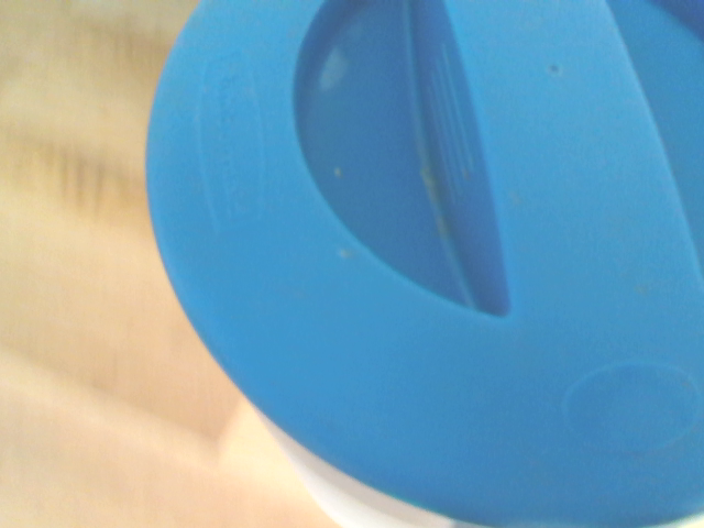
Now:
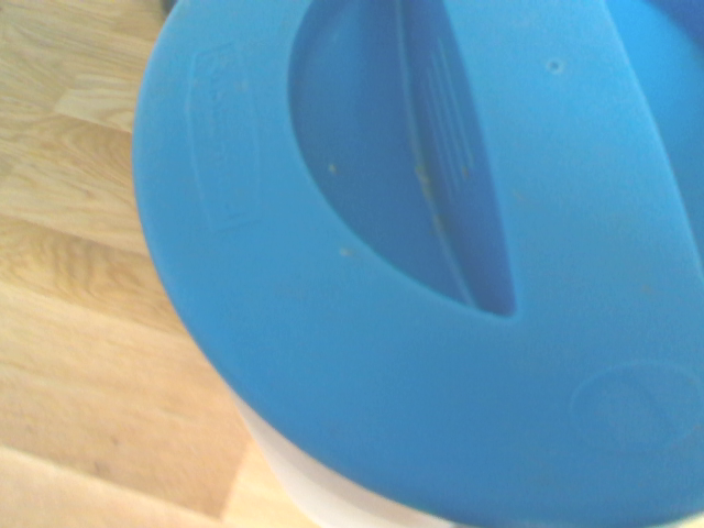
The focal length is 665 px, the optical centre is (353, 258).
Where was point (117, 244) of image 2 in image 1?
[130, 175]
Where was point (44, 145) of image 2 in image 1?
[59, 50]
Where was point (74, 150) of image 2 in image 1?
[91, 58]
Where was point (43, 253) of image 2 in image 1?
[51, 178]
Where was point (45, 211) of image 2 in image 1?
[56, 129]
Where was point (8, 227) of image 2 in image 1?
[15, 144]
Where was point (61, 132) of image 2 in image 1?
[78, 36]
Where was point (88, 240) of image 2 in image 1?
[100, 167]
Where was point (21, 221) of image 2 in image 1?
[30, 139]
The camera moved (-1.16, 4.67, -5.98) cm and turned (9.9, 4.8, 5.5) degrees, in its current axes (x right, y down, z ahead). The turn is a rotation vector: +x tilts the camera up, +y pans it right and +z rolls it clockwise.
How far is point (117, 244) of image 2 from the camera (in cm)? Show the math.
Match in image 1: (130, 175)
Lens distortion: small
With the camera's turn undone = (130, 175) rotated by (-9.9, -4.8, -5.5) degrees = (65, 315)
Shift in y = 315 - 244 = 71 px
Pixels from centre = 315 - 258 = 57 px
Depth = (focal length * move down - pixels from centre * move ahead) / shift = (665 * 4.67 - 57 * (-5.98)) / 71 = (3105.55 - (-340.86)) / 71 = 3446.41 / 71 = 48.5 cm
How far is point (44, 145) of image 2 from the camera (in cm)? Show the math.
Match in image 1: (59, 50)
Lens distortion: small
With the camera's turn undone = (59, 50) rotated by (-9.9, -4.8, -5.5) degrees = (-12, 196)
Shift in x = -12 - 44 = -56 px
Pixels from centre = -12 - 353 = -365 px
Depth = (focal length * move right - pixels from centre * move ahead) / shift = (665 * (-1.16) - (-365) * (-5.98)) / (-56) = (-771.4 - 2182.7) / (-56) = -2954.1 / (-56) = 52.8 cm
